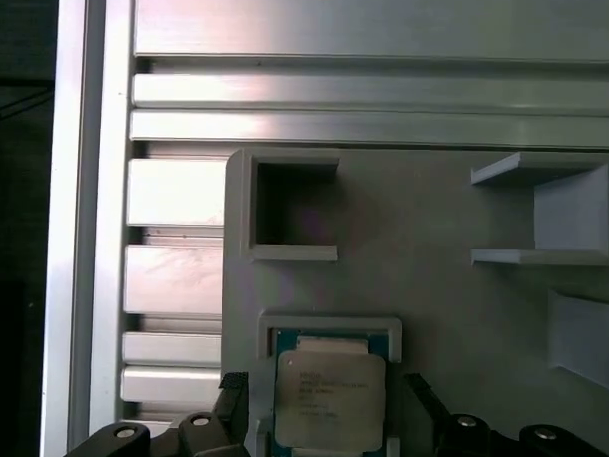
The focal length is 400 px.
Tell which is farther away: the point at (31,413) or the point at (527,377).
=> point at (31,413)
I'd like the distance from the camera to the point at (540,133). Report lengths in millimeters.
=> 180
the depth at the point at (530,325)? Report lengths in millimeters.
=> 171
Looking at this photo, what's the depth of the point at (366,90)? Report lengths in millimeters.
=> 183
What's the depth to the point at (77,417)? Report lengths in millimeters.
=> 179
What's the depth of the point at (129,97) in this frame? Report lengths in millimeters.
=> 184
